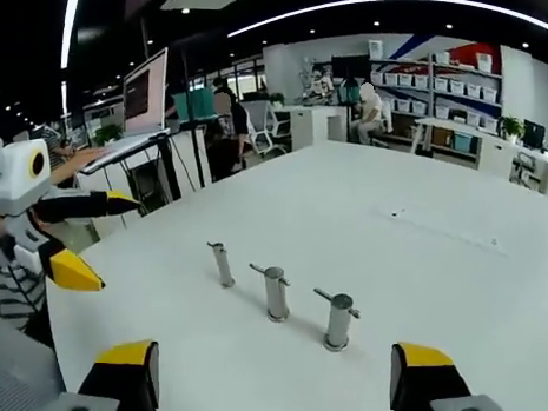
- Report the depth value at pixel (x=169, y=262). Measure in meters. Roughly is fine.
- Approximately 0.37 meters
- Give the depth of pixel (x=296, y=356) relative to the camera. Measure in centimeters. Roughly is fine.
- Approximately 21 centimeters
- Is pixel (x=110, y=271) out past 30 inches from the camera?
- No
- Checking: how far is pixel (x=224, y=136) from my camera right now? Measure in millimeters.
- Approximately 2515 millimeters
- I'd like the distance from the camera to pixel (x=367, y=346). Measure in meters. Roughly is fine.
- Approximately 0.21 meters
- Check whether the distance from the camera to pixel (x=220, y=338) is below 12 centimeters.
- No
